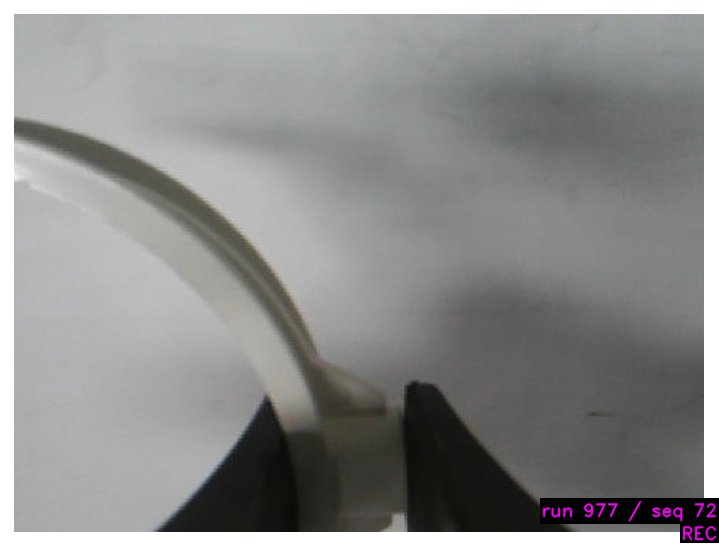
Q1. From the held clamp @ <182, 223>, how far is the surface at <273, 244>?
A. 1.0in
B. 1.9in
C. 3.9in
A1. C

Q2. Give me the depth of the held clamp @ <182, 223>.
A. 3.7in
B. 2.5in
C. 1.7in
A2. A

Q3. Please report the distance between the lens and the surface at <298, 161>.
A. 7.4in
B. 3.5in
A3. A

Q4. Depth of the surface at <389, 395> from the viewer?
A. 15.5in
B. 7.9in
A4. B

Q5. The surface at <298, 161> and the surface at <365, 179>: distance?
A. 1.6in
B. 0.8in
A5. B

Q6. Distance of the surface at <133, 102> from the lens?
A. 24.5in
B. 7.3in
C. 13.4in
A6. B

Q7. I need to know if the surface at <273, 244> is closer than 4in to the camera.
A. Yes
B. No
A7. B

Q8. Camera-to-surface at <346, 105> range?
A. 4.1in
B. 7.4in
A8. B

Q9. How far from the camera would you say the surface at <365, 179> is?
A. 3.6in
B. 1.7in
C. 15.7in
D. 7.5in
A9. D

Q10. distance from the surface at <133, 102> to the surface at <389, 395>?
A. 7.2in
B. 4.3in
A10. B

